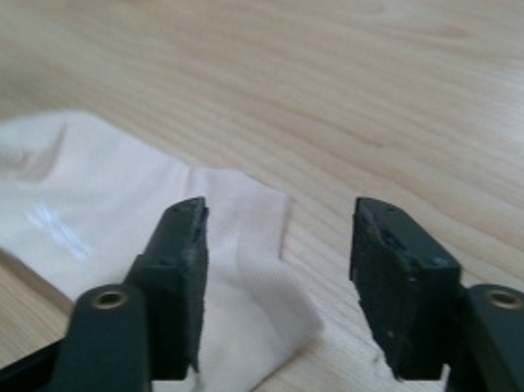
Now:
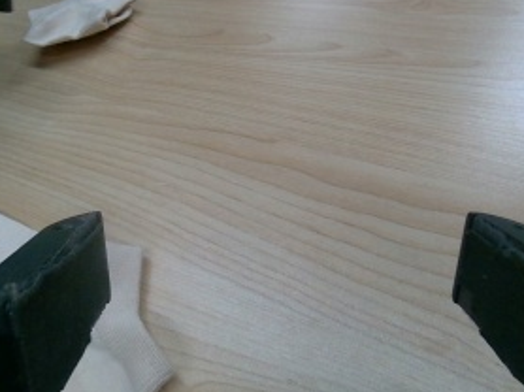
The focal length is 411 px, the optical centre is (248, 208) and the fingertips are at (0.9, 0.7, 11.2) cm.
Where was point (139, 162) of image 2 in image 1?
[219, 139]
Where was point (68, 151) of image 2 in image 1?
[135, 109]
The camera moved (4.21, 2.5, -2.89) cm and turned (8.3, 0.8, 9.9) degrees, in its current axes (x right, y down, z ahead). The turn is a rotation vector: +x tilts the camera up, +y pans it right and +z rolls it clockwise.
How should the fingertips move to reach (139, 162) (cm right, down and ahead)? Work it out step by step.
Match in image 1: (219, 139)
Lens distortion: small
With the camera's turn undone = (219, 139) rotated by (-8.3, -0.8, -9.9) degrees = (207, 205)
Shift in x = 207 - 139 = 68 px
Pixels from centre = 207 - 248 = -41 px
Depth = (focal length * move right - pixels from centre * move ahead) / shift = (411 * 4.21 - (-41) * (-2.89)) / 68 = (1730.31 - 118.49) / 68 = 1611.82 / 68 = 23.7 cm
Right of the camera = (x - centre x) * depth / focal length = (139 - 248) * 23.7 / 411 = -6.3 cm
Down from the camera = (y - centre y) * depth / focal length = (162 - 208) * 23.7 / 411 = -2.7 cm
From the fingertips = (right, down, depth) - fingertips = (-6.3, -2.7, 23.7) - (0.9, 0.7, 11.2) = (-7.2, -3.4, 12.5) cm
Between the fingers? no
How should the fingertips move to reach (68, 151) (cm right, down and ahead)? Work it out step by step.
Match in image 1: (135, 109)
Lens distortion: small
With the camera's turn undone = (135, 109) rotated by (-8.3, -0.8, -9.9) degrees = (121, 191)
Shift in x = 121 - 68 = 53 px
Pixels from centre = 121 - 248 = -127 px
Depth = (focal length * move right - pixels from centre * move ahead) / shift = (411 * 4.21 - (-127) * (-2.89)) / 53 = (1730.31 - 367.03) / 53 = 1363.28 / 53 = 25.7 cm
Right of the camera = (x - centre x) * depth / focal length = (68 - 248) * 25.7 / 411 = -11.3 cm
Down from the camera = (y - centre y) * depth / focal length = (151 - 208) * 25.7 / 411 = -3.6 cm
From the fingertips = (right, down, depth) - fingertips = (-11.3, -3.6, 25.7) - (0.9, 0.7, 11.2) = (-12.2, -4.3, 14.5) cm
Between the fingers? no
